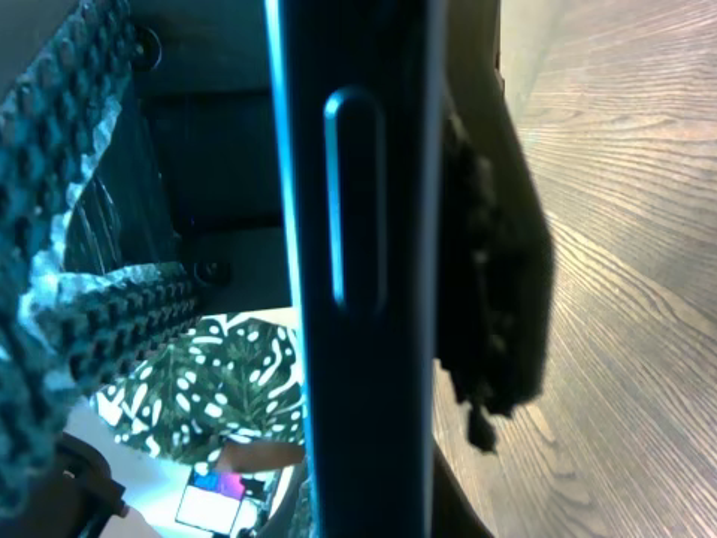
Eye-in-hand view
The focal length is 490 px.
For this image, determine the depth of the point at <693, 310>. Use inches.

12

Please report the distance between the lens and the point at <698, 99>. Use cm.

35

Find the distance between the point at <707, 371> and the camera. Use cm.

28

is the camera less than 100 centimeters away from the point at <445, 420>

yes

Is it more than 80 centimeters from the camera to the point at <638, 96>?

no

